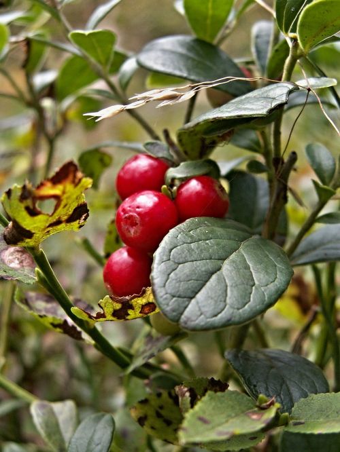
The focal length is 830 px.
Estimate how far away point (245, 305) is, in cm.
9.5
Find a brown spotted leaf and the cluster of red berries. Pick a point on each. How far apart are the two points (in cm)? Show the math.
Brown spotted leaf: pixel (120, 308), depth ≈ 10.6 cm
Cluster of red berries: pixel (152, 218), depth ≈ 10.6 cm
Gap in the image plane ≈ 1.2 cm
Depth gap = 10.6 - 10.6 = 0.0 cm
Total distance = sqrt(gap in the image plane^2 + depth gap^2) = sqrt(1.2^2 + 0.0^2) = 1.2 cm
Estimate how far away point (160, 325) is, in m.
0.117
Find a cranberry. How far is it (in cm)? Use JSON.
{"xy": [145, 219], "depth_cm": 10.5}
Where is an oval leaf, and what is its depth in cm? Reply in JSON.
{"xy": [216, 273], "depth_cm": 9.8}
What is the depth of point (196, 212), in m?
0.110
